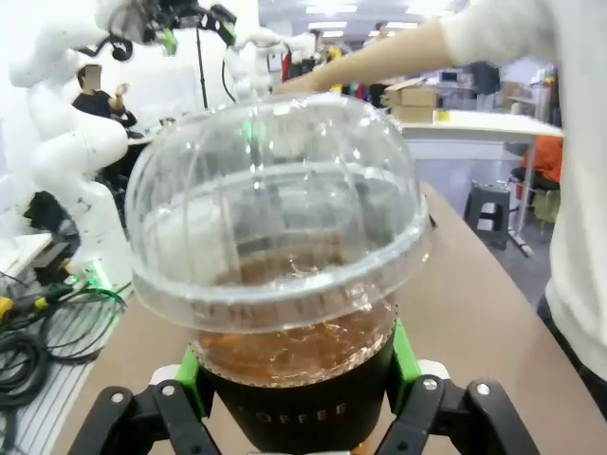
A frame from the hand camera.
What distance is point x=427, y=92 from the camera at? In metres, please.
About 1.57 m from the camera.
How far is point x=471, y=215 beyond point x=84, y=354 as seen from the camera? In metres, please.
1.54 m farther.
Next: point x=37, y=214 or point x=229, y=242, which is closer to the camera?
Closer: point x=229, y=242
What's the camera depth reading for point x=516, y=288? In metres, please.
Roughly 0.44 m.
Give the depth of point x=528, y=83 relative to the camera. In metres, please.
4.94 m or so.
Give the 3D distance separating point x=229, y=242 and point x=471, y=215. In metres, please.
2.33 m
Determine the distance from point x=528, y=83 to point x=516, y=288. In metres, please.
Close to 6.59 m.
